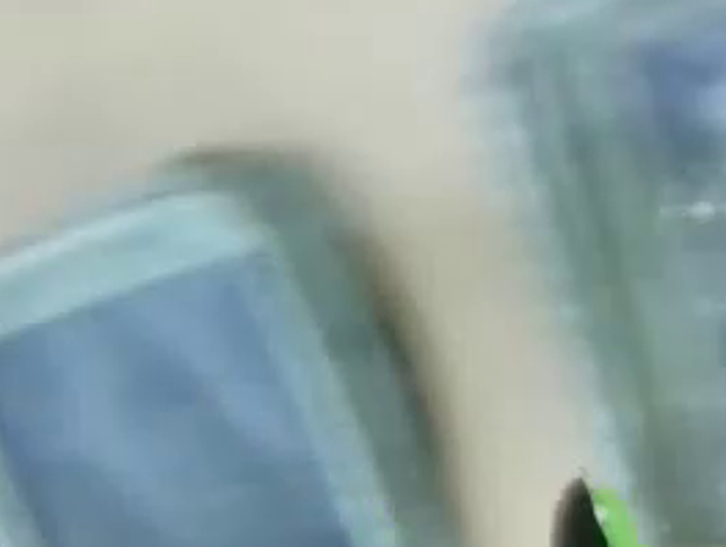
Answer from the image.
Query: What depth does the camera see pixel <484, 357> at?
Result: 40.3 centimeters
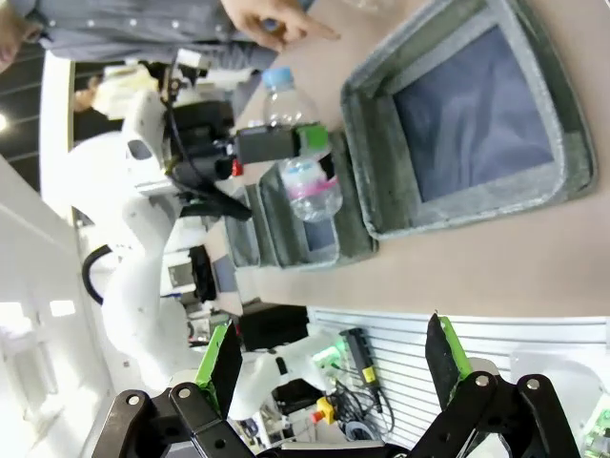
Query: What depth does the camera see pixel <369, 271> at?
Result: 59.9 centimeters
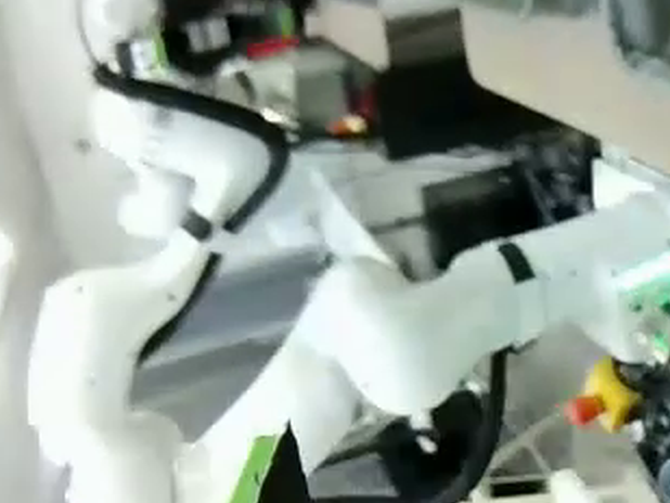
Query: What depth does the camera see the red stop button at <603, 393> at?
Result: 97.8 centimeters
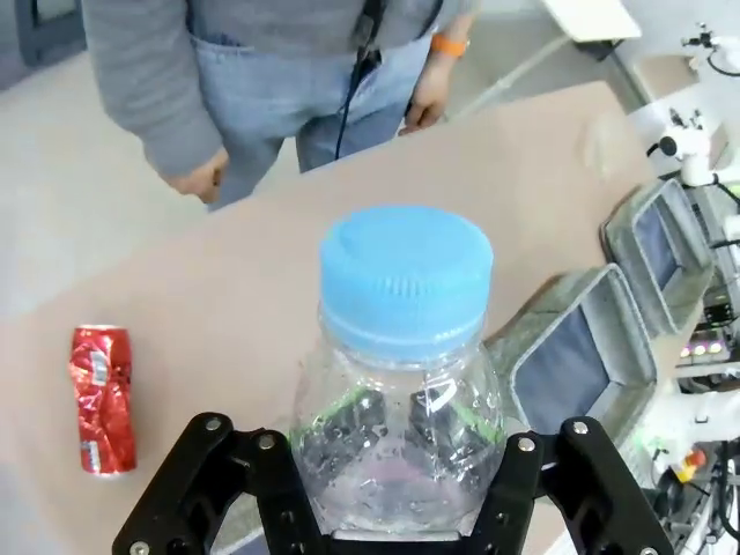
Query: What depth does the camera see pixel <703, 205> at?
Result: 114.2 centimeters
